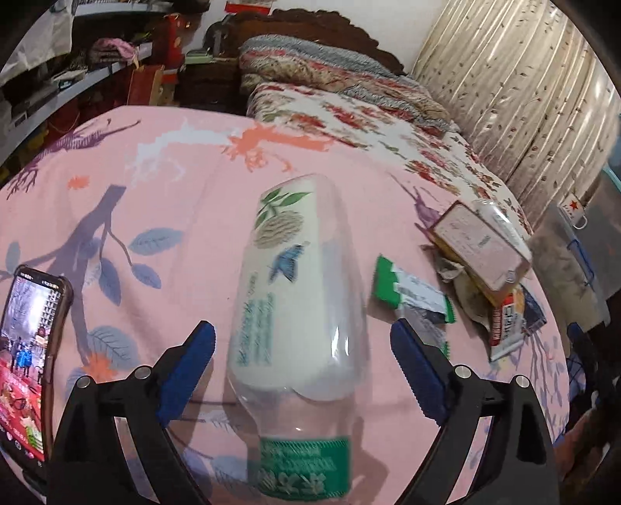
<question>Is the spot at pixel (242, 155) set back farther from the camera than the spot at pixel (137, 286)? (yes/no)</question>
<answer>Yes</answer>
<question>What distance is the spot at pixel (211, 128) from the camera at? No need to be exact. Use a full sentence.</question>
<answer>From where the picture was taken, the spot at pixel (211, 128) is about 301 mm away.</answer>
<question>For this image, determine the depth of the spot at pixel (207, 432). No need to be exact. Use a full sentence.</question>
<answer>The depth of the spot at pixel (207, 432) is 99 mm.</answer>
<question>The spot at pixel (492, 231) or the spot at pixel (181, 312), which one's closer? Use a full sentence.</question>
<answer>Depth-wise, of the spot at pixel (181, 312) and the spot at pixel (492, 231), the nearer is the spot at pixel (181, 312).</answer>
<question>How far is the spot at pixel (211, 128) from the spot at pixel (207, 432)? No need to be exact. Use a full sentence.</question>
<answer>Going straight from the spot at pixel (211, 128) to the spot at pixel (207, 432) covers 369 mm.</answer>
<question>What distance separates the spot at pixel (148, 254) from the camera? No need to be exact. Use a full sentence.</question>
<answer>The depth at the spot at pixel (148, 254) is 150 mm.</answer>
<question>Estimate how far the spot at pixel (137, 286) lies from the spot at pixel (492, 231) in the physical scene. No need to be exact. Use a full sentence.</question>
<answer>The estimated distance from the spot at pixel (137, 286) to the spot at pixel (492, 231) is 306 mm.</answer>
